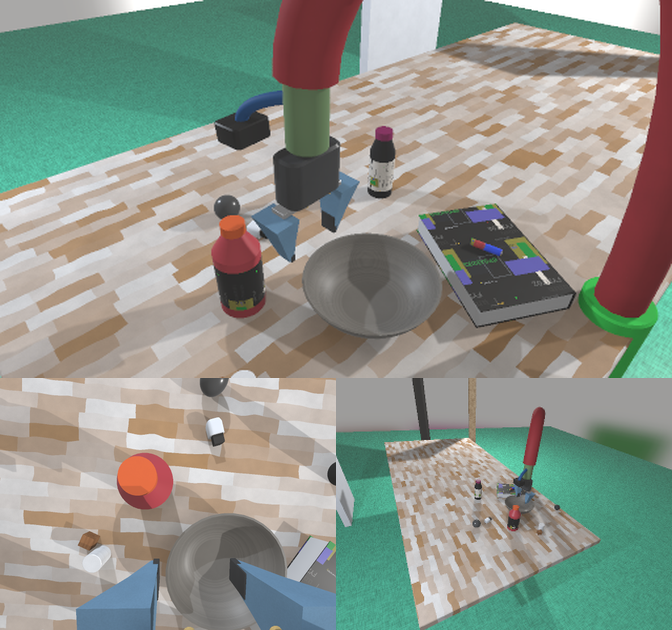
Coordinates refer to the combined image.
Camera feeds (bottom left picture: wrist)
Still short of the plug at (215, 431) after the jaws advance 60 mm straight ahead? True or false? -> true
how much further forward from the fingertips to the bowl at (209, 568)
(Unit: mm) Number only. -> 117
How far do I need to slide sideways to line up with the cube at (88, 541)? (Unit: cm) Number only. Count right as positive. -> -15.1
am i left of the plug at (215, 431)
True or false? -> true
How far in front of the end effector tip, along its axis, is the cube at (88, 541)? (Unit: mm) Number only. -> 100
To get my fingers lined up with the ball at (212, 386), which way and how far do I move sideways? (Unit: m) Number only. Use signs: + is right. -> +0.043
